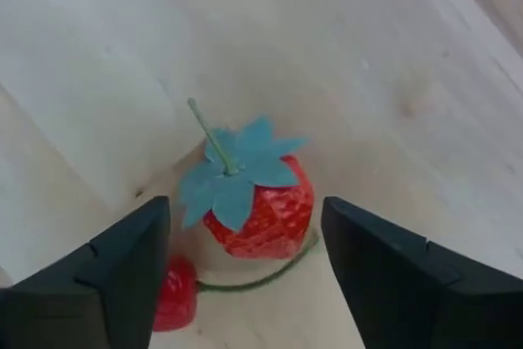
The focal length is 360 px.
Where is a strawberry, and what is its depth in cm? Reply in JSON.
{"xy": [258, 201], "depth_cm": 9.8}
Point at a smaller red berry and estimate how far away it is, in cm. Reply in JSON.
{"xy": [174, 293], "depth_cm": 10.8}
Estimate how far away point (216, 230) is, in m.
0.102
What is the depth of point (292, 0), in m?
0.115
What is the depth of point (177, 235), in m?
0.125
